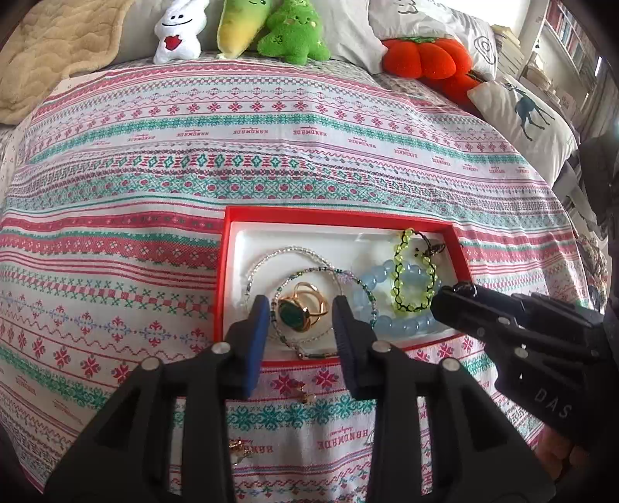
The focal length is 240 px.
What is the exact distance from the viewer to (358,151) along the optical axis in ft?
0.904

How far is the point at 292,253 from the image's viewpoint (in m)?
0.154

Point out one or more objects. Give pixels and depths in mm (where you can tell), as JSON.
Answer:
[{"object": "gold earring", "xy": [238, 448]}, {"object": "blue bead bracelet", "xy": [402, 328]}, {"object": "green bead bracelet", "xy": [399, 271]}, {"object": "tiny charm", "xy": [303, 394], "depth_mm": 137}, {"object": "green stone", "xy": [300, 312], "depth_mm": 121}, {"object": "red box", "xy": [340, 219], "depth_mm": 160}]

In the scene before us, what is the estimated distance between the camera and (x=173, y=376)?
6.3cm

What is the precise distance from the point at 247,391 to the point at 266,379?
0.282 feet

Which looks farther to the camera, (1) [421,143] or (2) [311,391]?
(1) [421,143]

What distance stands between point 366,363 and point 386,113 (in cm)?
36.2

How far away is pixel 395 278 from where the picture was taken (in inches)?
5.89

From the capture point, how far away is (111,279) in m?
0.135

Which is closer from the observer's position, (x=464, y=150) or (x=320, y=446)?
(x=320, y=446)

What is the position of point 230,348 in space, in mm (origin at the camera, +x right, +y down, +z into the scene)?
(-25, 38, 77)

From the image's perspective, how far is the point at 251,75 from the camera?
28.2 centimetres

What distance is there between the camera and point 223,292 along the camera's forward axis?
121 mm

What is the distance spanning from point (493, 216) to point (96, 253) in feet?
1.641

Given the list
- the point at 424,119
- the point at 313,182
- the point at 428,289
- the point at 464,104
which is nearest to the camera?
the point at 428,289

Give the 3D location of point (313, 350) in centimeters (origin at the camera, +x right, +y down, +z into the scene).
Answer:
(0.7, 5.7, 11.8)

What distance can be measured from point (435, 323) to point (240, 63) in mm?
430

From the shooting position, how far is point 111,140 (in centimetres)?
22.0
